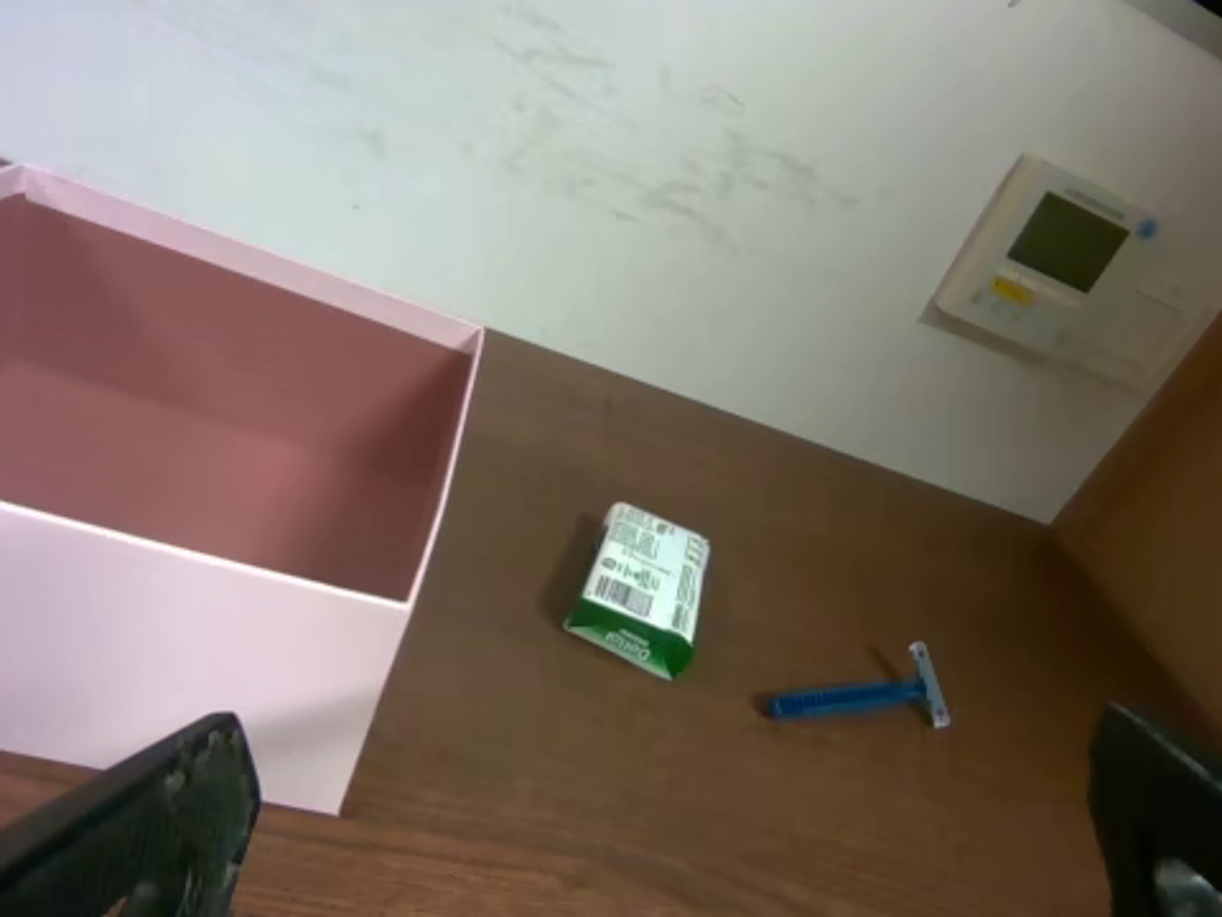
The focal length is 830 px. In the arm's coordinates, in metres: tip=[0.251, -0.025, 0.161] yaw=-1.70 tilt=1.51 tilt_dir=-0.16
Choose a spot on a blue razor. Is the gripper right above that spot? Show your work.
Blue razor: at (828, 701)
Where the gripper would land: below the picture
Offset right in the picture ≈ 0.163 m
Offset up in the picture ≈ 0.227 m
Picture right, in the arm's axes = (cos(yaw), sin(yaw)) = (cos(-1.70), sin(-1.70)) = (-0.129, -0.992)
Picture up, in the arm's axes = (-sin(yaw), cos(yaw)) = (0.992, -0.129)
Move = offset right × picture right + offset up × picture up = 0.163 × (-0.129, -0.992) + 0.227 × (0.992, -0.129) = (0.204, -0.191) m
New position = tip + move = (0.251, -0.025) + (0.204, -0.191) = (0.455, -0.216) m
Length of the move = √(0.204² + (-0.191)²) = 0.279 m
Lined up (within 0.02 m)? 0.279 ≥ 0.02, so no
